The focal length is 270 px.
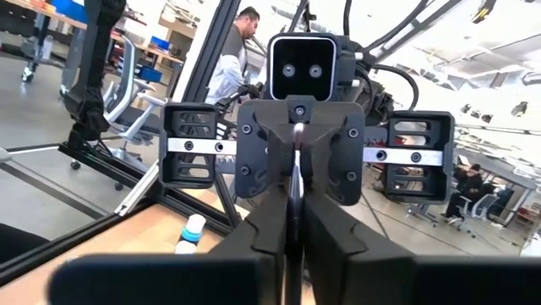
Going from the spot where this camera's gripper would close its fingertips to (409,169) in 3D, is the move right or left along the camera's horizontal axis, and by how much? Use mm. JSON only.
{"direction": "right", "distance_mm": 80}

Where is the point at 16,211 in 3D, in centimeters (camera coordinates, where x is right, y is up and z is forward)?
(-143.7, -34.6, 155.0)

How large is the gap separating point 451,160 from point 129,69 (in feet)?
7.687

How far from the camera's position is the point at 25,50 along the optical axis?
3420 millimetres

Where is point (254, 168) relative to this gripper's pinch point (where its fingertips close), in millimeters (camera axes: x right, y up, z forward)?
(-19, 8, 52)

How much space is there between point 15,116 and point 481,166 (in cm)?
661.8

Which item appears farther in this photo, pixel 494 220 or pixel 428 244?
pixel 494 220

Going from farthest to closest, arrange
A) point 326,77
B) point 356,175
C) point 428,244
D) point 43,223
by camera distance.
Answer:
point 428,244, point 43,223, point 326,77, point 356,175

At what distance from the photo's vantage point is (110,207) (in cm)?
191.2

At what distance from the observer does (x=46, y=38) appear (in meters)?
3.452

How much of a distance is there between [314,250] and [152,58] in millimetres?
5266

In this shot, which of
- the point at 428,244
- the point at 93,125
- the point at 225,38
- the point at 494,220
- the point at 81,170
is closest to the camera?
the point at 225,38

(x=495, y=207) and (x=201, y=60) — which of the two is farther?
(x=495, y=207)

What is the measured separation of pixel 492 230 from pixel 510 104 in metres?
2.183

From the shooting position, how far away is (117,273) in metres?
0.033

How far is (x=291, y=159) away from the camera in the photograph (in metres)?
0.098

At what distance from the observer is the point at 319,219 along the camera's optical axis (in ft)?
0.255

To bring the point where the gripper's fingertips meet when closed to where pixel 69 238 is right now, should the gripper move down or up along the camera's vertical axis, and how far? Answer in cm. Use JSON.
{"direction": "down", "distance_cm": 12.3}

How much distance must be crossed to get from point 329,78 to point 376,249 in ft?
0.491

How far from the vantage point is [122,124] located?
6.944 ft

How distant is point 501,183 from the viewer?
4.682 meters

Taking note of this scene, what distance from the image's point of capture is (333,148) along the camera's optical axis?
15.6 centimetres

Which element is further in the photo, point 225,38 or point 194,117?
point 225,38

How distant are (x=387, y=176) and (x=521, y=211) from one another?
6.045 meters

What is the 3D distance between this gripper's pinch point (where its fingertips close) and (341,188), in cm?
5.6

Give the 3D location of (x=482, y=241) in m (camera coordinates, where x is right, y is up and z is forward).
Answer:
(3.887, -1.665, 4.964)

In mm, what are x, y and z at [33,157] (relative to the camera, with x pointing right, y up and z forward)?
(-1832, -53, 2115)
